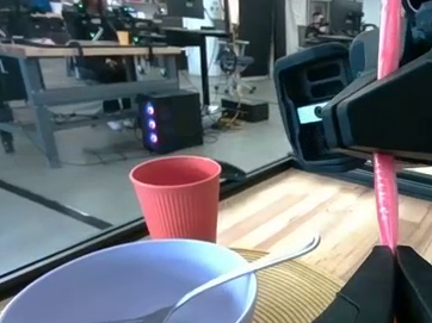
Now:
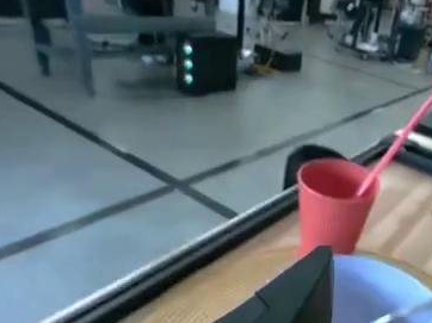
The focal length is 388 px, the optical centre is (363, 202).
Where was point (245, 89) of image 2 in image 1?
[213, 143]
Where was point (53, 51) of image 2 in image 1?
[15, 128]
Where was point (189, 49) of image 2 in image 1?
[150, 109]
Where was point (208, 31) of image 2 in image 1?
[171, 91]
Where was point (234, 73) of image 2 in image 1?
[200, 128]
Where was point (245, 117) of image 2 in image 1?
hidden
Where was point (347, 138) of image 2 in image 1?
hidden
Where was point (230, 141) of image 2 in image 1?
hidden
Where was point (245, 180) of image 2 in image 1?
hidden
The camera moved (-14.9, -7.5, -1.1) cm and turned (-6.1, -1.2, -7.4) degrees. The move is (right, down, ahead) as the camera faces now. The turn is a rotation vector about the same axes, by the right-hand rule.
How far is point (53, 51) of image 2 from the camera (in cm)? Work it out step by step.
In image 1: (15, 128)
Lens distortion: too large to triangulate
Depth ~ 336.9 cm
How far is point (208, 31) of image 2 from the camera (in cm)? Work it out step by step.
In image 1: (171, 91)
Lens distortion: small
Without the rotation = (171, 91) rotated by (6.1, 1.2, 7.4) degrees = (192, 22)
Shift in x = 192 - 208 = -16 px
Pixels from centre = 192 - 363 = -171 px
Depth = (focal length * move right - pixels from centre * move ahead) / shift = (388 * (-14.9) - (-171) * (-1.1)) / (-16) = (-5781.2 - 188.1) / (-16) = -5969.3 / (-16) = 373.1 cm
